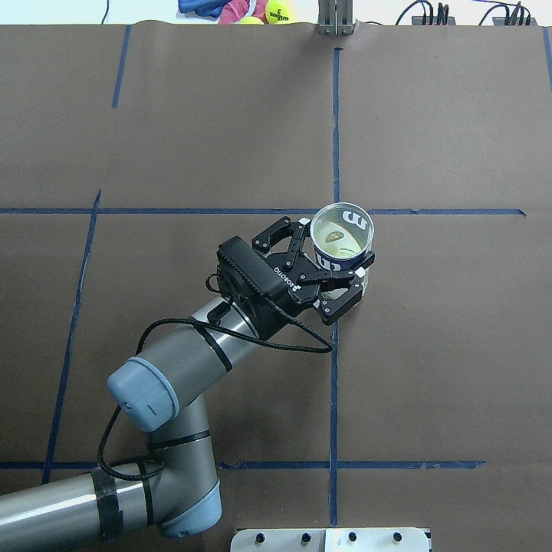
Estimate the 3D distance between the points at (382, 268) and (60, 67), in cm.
70.8
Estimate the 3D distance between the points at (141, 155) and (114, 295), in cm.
25.7
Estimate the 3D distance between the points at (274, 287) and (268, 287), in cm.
0.6
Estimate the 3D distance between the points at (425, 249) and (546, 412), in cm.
30.7
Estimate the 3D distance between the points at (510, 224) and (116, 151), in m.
0.688
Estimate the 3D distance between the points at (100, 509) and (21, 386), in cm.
31.8
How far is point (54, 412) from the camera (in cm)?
77.6
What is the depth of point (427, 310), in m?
0.838
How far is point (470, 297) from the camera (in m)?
0.849
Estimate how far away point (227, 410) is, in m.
0.783
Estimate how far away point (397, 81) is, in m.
0.989
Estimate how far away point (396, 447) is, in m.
0.765
